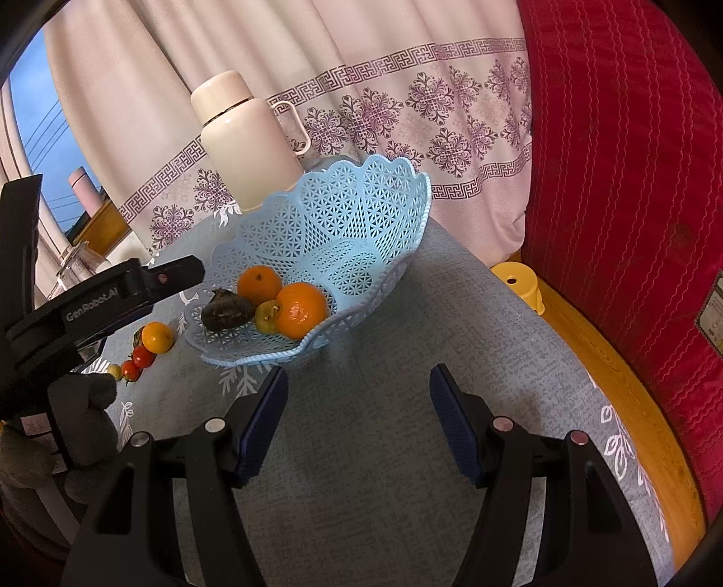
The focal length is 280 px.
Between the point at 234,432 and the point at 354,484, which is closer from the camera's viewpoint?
the point at 234,432

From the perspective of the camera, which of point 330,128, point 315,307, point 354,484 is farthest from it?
point 330,128

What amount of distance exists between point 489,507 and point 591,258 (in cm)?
97.0

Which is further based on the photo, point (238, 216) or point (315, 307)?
point (238, 216)

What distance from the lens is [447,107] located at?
0.551 metres

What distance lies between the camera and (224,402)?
181 millimetres

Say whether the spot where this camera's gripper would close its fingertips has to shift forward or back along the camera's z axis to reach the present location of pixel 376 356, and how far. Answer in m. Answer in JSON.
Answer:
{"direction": "forward", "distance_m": 0.032}

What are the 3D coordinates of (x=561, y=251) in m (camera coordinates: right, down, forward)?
(0.724, -0.164, 0.790)

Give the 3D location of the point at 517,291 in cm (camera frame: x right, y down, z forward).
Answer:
(54.2, -1.9, 83.9)

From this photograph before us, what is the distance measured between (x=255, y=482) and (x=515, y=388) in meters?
0.150

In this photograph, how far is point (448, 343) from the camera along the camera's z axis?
5.88 inches

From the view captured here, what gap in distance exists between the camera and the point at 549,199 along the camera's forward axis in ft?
2.477

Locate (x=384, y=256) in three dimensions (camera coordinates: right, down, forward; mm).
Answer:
(20, -33, 220)

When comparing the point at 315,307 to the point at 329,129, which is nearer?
the point at 315,307

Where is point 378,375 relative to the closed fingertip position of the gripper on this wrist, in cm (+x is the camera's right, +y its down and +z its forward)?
(1.0, 0.7, 2.2)

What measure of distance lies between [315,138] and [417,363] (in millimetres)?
645

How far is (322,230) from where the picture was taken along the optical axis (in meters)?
0.275

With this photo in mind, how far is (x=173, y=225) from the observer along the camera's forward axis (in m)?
0.583

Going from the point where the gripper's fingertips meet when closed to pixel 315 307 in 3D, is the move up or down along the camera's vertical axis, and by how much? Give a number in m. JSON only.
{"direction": "up", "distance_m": 0.030}

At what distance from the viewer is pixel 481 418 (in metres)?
0.075

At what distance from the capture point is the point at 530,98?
0.615m

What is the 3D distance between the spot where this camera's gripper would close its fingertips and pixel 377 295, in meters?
0.039

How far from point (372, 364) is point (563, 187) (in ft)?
3.032

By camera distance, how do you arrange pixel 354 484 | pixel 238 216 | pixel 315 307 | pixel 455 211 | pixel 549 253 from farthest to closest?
1. pixel 549 253
2. pixel 455 211
3. pixel 238 216
4. pixel 315 307
5. pixel 354 484

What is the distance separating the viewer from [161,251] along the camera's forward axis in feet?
1.813

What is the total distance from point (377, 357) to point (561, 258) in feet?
3.212

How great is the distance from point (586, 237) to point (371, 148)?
2.367 feet
